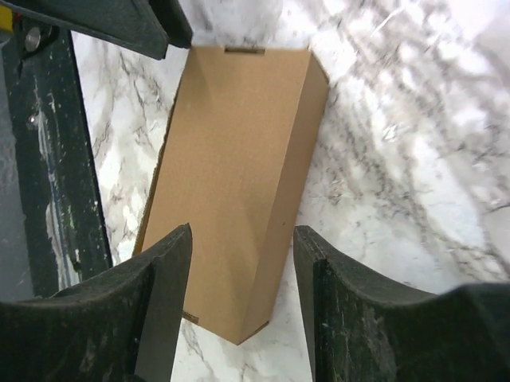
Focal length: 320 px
**Question:** Distance from the end of the fingers to the cardboard box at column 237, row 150, please. Round it.
**Answer:** About 7 cm

